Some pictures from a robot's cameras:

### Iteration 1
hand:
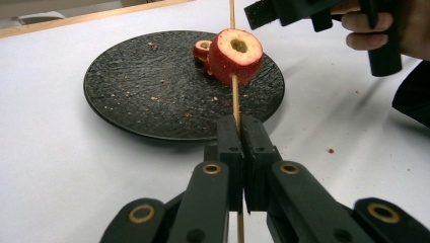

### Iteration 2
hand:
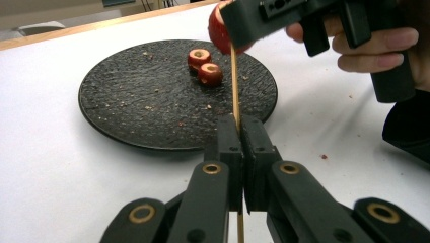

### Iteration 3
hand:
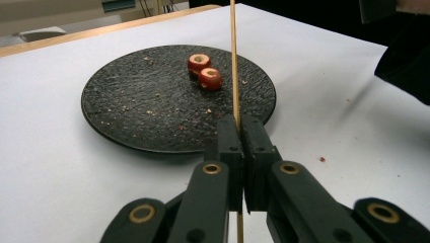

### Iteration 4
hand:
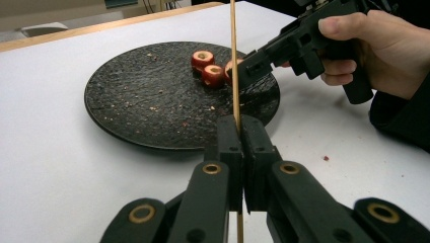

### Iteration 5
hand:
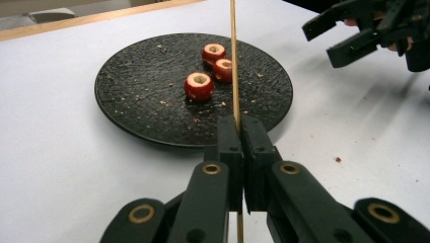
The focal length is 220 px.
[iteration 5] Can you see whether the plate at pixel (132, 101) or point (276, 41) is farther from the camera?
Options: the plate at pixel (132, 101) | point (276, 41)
point (276, 41)
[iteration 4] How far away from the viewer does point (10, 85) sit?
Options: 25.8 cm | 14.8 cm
25.8 cm
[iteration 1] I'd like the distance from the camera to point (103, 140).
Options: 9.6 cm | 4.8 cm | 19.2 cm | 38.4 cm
19.2 cm
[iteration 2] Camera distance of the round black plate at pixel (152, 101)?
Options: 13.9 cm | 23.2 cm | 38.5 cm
23.2 cm
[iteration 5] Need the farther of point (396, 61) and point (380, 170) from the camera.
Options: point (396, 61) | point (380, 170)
point (396, 61)
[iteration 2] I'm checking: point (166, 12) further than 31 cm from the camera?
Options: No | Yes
Yes
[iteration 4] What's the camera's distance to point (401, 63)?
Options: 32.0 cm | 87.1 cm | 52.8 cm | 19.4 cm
19.4 cm
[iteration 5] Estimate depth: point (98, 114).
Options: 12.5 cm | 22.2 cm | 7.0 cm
22.2 cm
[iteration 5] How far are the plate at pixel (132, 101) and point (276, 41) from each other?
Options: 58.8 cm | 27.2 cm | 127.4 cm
27.2 cm
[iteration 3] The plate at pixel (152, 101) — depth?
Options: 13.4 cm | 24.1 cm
24.1 cm
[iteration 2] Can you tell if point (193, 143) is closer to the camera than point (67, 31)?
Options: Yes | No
Yes
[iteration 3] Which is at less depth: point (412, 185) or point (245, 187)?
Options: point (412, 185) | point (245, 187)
point (245, 187)
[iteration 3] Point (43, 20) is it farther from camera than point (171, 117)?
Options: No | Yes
Yes
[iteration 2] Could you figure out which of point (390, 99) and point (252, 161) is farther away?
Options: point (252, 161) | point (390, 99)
point (390, 99)
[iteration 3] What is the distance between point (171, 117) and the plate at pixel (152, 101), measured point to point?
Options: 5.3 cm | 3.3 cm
3.3 cm
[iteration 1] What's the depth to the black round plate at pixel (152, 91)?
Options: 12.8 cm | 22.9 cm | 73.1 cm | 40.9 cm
22.9 cm
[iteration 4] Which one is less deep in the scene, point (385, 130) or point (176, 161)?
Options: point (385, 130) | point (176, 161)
point (176, 161)
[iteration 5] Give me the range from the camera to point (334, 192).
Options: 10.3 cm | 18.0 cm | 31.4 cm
18.0 cm
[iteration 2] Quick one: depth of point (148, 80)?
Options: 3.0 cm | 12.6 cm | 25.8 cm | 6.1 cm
25.8 cm
